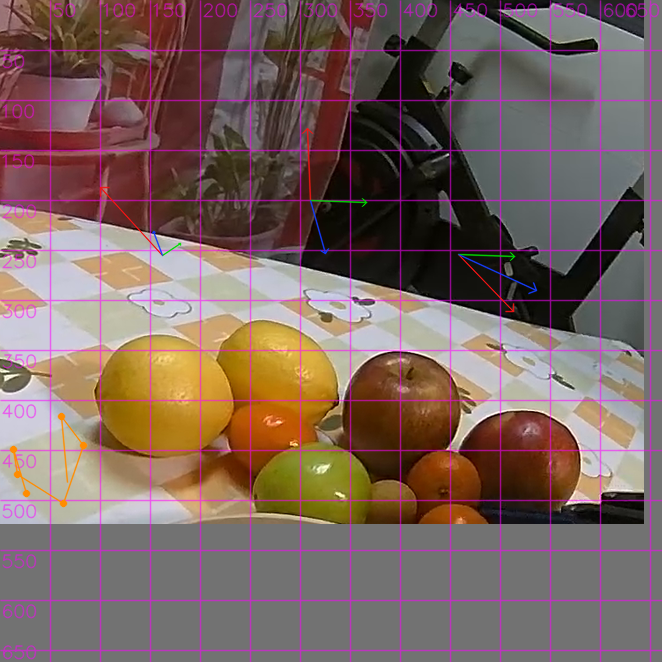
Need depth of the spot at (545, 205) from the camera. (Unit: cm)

157 centimeters

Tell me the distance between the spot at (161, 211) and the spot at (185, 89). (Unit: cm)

23 centimeters

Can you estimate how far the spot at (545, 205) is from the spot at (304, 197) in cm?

60 centimeters

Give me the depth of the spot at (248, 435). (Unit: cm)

29 centimeters

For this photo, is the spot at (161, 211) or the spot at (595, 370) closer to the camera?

the spot at (595, 370)

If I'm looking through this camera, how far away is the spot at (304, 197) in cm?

146 centimeters

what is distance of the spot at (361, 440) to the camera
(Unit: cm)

32 centimeters

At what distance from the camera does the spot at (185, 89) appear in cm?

108 centimeters

